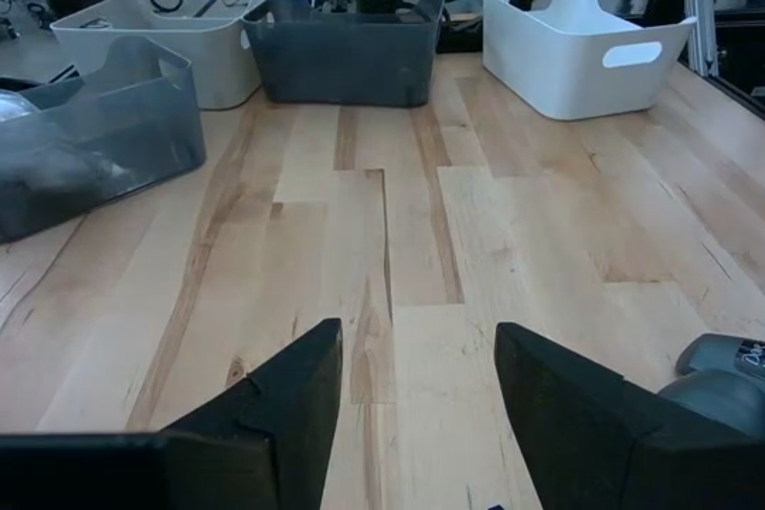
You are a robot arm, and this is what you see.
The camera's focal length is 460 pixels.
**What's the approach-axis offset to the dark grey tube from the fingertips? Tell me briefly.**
0.056 m ahead.

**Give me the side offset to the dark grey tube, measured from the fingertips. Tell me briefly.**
For the dark grey tube: 0.139 m to the right.

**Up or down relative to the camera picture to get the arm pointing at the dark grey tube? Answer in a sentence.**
It has to go down to point at the dark grey tube.

